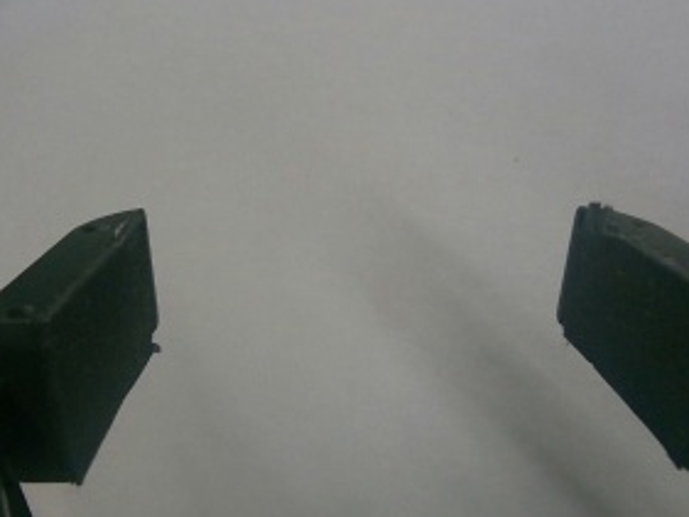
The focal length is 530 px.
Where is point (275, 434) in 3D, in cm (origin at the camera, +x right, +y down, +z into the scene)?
(-2.0, 5.2, 15.6)

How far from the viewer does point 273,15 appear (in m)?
0.238

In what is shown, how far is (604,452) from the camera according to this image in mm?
130

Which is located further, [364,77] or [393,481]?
[364,77]

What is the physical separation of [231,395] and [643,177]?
0.454 feet

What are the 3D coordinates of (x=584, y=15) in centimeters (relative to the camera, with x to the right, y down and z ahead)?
(8.4, -8.5, 18.7)

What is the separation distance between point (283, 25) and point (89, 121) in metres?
0.102

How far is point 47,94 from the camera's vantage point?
266mm

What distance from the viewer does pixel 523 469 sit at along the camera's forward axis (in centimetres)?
13.4

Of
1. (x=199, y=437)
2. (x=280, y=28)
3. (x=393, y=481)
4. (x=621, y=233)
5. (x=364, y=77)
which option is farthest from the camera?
(x=280, y=28)

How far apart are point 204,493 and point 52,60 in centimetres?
24.5

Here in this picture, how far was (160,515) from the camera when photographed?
0.512ft

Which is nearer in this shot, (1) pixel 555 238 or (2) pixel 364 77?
(1) pixel 555 238

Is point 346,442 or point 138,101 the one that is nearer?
point 346,442

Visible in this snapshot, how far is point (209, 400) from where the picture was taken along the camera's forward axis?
0.548ft

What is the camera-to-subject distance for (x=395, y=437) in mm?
146

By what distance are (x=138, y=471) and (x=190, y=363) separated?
36 millimetres

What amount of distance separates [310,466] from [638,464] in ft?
0.268

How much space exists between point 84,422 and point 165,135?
174mm

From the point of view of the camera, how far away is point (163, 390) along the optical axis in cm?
17.4

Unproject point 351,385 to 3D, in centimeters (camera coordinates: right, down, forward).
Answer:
(0.2, 3.7, 15.6)

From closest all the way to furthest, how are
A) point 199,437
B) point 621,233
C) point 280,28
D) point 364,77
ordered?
1. point 621,233
2. point 199,437
3. point 364,77
4. point 280,28

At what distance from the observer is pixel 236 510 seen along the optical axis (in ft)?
0.493
